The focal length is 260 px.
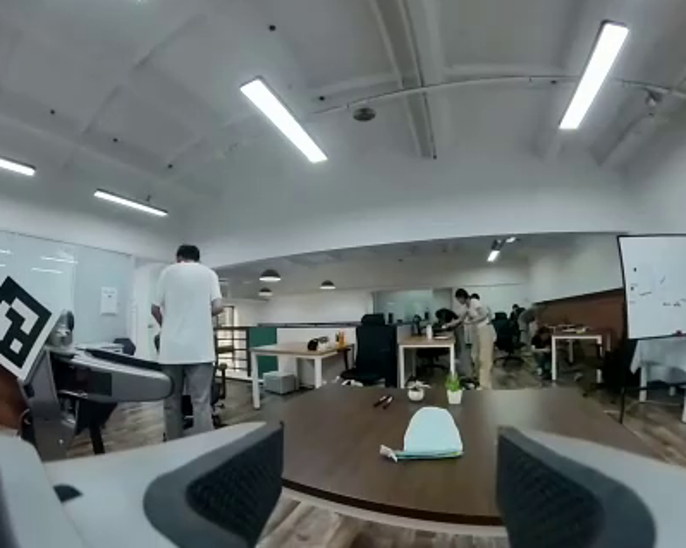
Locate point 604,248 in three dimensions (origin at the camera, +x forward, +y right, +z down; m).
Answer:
(2.975, 4.183, -0.546)

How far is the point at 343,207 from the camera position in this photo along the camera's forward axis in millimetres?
3908

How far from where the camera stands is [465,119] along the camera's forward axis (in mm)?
2759

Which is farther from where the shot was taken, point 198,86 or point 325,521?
point 198,86

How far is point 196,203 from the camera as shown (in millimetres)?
5351

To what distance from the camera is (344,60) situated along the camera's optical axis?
7.492ft

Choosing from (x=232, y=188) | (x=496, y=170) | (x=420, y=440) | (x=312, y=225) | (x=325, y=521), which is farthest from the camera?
(x=232, y=188)

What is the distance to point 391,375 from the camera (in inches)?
123.40

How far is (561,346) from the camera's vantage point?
12.343ft

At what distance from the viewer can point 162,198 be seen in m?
4.978

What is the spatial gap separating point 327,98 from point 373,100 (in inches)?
41.00

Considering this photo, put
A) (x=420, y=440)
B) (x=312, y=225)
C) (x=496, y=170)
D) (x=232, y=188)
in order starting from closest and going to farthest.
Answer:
(x=420, y=440) < (x=496, y=170) < (x=312, y=225) < (x=232, y=188)

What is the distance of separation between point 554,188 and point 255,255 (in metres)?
4.690

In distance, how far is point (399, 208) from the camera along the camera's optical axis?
11.635ft

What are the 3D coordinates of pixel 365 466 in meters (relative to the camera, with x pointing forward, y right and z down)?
(0.499, 0.039, 0.438)

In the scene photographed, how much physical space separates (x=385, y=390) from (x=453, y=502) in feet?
2.599

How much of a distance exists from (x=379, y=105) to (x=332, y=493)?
342.8 centimetres

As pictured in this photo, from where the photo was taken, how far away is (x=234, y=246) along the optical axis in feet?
15.527

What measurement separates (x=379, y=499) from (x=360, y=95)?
3.431 metres

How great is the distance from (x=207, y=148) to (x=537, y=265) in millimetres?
6667

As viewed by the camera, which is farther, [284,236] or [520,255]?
[520,255]

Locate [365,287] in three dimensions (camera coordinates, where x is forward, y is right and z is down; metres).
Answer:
(5.603, 0.481, 0.296)

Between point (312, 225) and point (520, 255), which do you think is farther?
point (520, 255)
